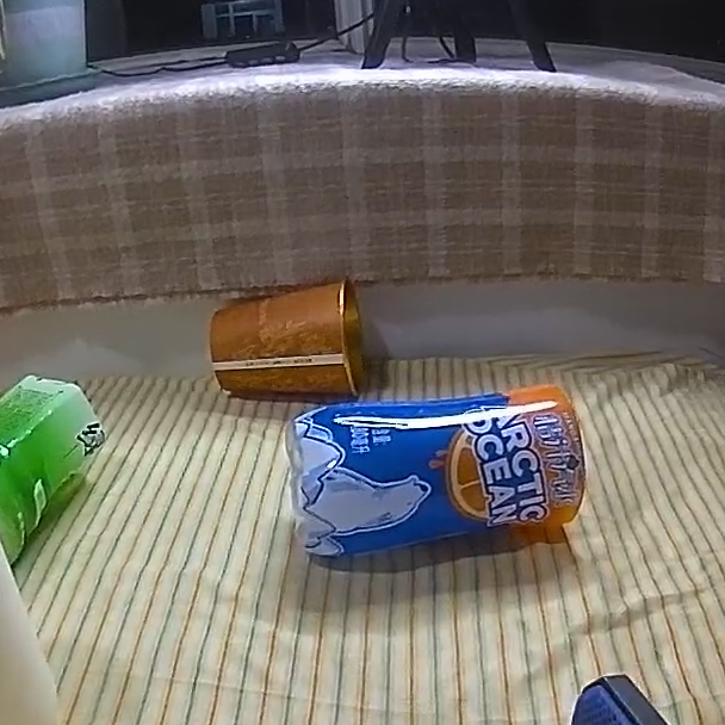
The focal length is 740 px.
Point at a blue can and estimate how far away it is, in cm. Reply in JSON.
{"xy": [435, 479], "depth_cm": 29.8}
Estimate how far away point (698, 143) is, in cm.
38.3
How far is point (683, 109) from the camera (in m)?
0.372
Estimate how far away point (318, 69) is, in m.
0.436
